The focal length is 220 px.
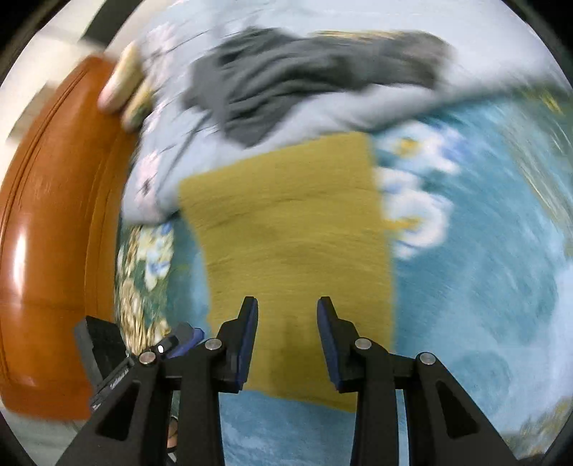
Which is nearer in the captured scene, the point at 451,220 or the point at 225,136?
the point at 451,220

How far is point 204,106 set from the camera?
1.032 feet

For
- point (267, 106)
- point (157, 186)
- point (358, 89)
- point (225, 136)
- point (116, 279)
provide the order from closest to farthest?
point (358, 89) → point (267, 106) → point (225, 136) → point (157, 186) → point (116, 279)

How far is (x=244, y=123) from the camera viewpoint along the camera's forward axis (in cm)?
25.9

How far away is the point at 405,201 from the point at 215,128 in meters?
0.291

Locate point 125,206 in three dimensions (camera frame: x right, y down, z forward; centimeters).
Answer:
(-41.4, -10.4, 45.5)

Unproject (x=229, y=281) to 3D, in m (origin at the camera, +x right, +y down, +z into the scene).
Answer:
(-0.054, 0.034, 0.204)

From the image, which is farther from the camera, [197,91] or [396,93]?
[197,91]

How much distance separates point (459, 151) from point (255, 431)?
44.3cm

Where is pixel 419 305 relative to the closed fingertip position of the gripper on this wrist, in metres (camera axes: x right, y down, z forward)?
(0.124, 0.019, 0.043)

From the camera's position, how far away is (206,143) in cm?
30.4

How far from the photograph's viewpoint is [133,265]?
50.4 centimetres

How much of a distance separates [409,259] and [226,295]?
0.592 ft

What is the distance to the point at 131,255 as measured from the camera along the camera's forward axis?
20.49 inches

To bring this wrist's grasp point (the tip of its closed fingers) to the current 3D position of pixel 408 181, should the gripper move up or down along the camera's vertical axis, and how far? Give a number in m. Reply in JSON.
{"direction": "up", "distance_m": 0.104}

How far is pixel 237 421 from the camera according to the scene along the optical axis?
0.255 meters

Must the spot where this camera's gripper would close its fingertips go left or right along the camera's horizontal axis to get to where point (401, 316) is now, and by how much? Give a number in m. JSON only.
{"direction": "right", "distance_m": 0.108}

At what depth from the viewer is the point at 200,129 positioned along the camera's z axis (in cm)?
32.6

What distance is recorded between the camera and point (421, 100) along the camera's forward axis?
6.69 inches

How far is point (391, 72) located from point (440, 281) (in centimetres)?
22.4

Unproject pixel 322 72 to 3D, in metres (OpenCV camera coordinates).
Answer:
(0.042, -0.199, 0.193)

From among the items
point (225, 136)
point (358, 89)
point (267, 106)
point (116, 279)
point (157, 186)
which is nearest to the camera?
point (358, 89)

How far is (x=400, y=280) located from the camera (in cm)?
18.8

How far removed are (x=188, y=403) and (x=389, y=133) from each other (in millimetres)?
283

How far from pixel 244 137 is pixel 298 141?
0.075 meters

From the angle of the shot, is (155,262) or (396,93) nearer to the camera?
(396,93)

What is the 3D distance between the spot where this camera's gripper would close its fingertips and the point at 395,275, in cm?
12.1
